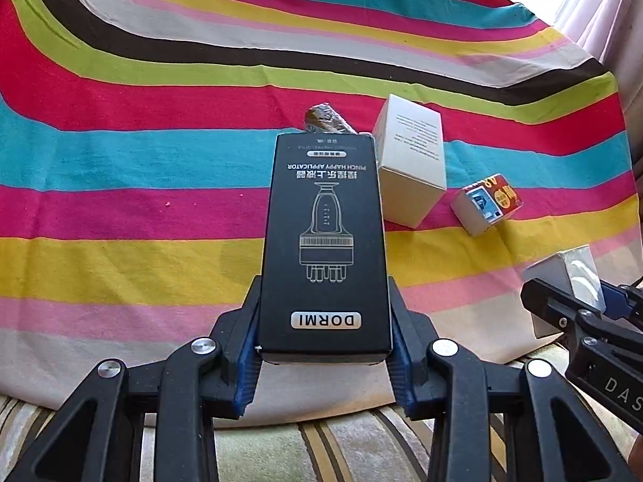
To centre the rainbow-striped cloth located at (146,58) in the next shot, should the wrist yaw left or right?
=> left
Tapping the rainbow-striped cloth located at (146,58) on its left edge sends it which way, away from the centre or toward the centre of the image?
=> toward the centre
